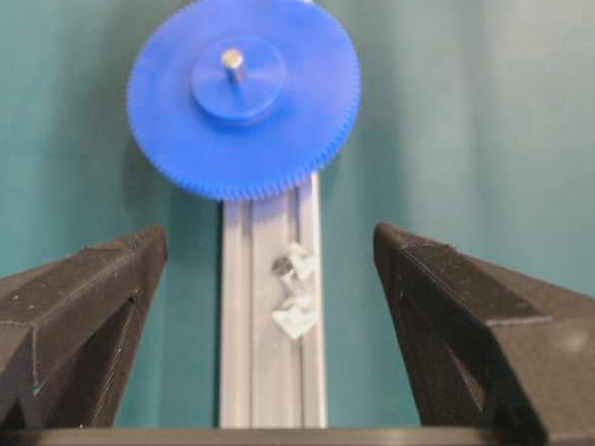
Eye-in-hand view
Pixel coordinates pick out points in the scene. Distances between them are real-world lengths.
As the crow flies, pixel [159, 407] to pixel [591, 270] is 27.1 centimetres.
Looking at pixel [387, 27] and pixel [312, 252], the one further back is pixel [387, 27].
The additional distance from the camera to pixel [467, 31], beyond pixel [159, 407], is 7.2 centimetres.
